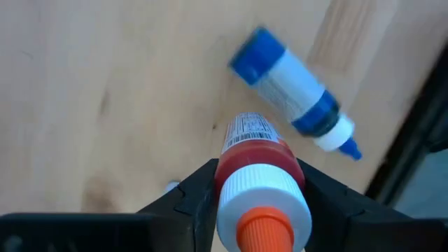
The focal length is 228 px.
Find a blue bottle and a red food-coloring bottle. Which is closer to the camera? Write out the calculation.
Blue bottle: pixel (294, 94), depth ~ 14.1 cm
Red food-coloring bottle: pixel (255, 183), depth ~ 6.4 cm
Compare the depths: 6.4 < 14.1
Answer: red food-coloring bottle
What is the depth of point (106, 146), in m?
0.18
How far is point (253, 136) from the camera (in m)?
0.09
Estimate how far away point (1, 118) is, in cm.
17.8
